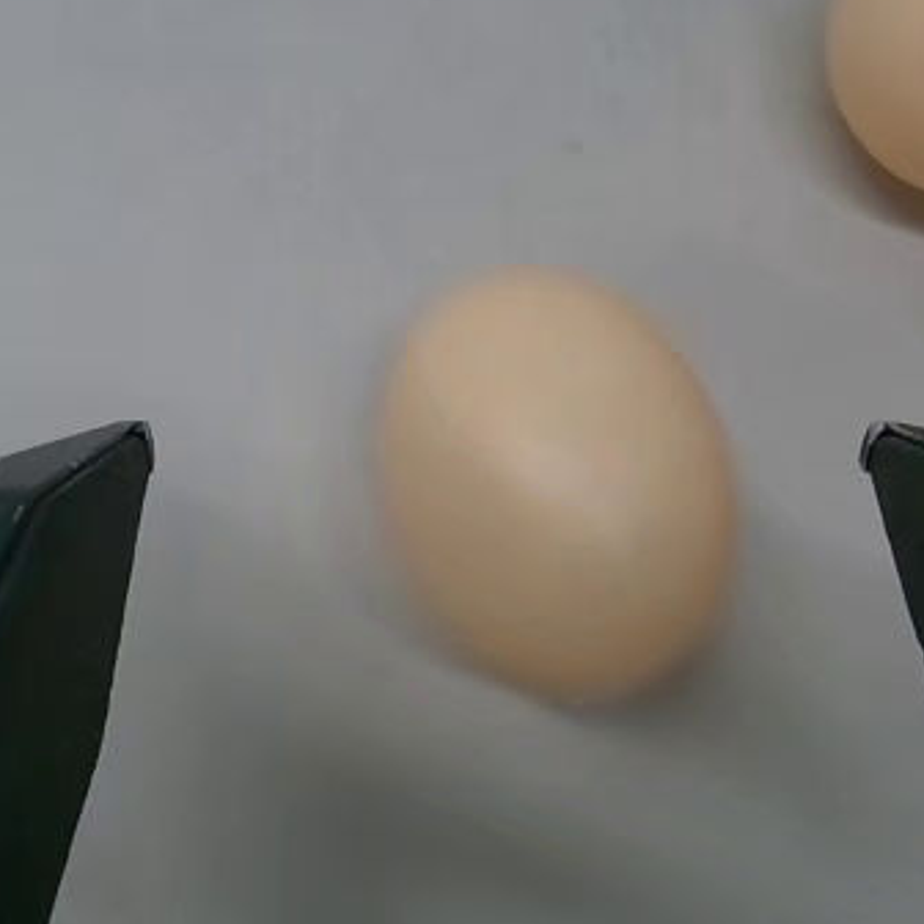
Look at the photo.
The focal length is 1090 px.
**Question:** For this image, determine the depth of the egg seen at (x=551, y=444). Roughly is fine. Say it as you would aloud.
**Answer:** eleven centimetres

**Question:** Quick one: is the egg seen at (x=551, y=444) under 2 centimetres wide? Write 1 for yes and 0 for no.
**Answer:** 0

